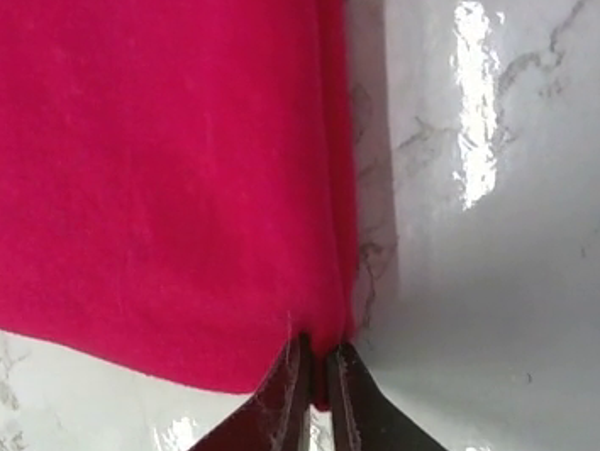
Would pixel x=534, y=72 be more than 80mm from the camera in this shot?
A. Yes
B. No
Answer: A
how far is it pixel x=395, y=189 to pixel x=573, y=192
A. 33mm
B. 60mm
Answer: A
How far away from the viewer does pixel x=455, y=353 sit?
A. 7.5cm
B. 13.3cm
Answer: B
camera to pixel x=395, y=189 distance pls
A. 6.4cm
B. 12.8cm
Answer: B
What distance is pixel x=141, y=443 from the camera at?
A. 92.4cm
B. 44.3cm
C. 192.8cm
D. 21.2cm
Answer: D
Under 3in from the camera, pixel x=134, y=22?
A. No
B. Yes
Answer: A
